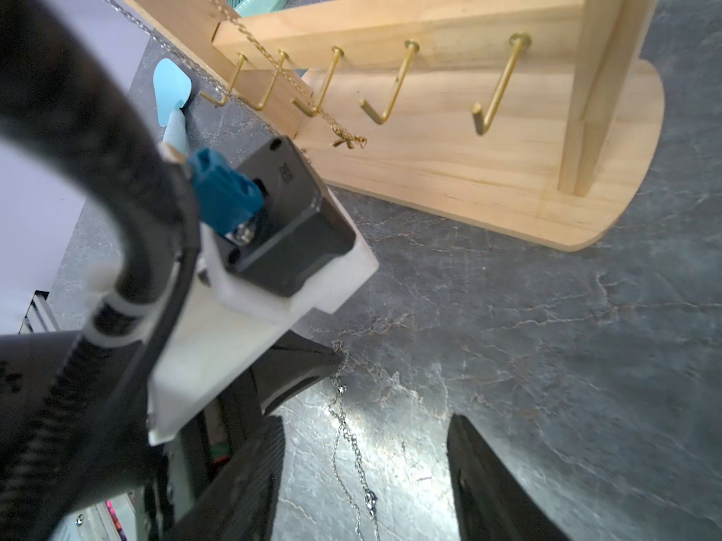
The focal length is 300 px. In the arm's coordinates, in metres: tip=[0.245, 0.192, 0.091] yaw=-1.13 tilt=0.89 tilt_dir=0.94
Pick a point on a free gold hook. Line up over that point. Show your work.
Free gold hook: pixel (412, 46)
Spot straight below the gripper: (440, 405)
Error right in the image ≈ 0.024 m (as if seen from straight overhead; perspective puts the point's pixel left of the landing spot)
Error up in the image ≈ 0.128 m
Image right, in the arm's axes = (cos(yaw), sin(yaw)) = (cos(-1.13), sin(-1.13)) = (0.427, -0.904)
Image up, in the arm's axes = (-sin(yaw), cos(yaw)) = (0.904, 0.427)
Move = error right × image right + error up × image up = 0.024 × (0.427, -0.904) + 0.128 × (0.904, 0.427) = (0.126, 0.033) m
Target = tip + move = (0.245, 0.192) + (0.126, 0.033) = (0.371, 0.225) m
Length of the move = √(0.126² + 0.033²) = 0.130 m
Lined up before moving (within 0.02 m)? 0.130 ≥ 0.02, so no
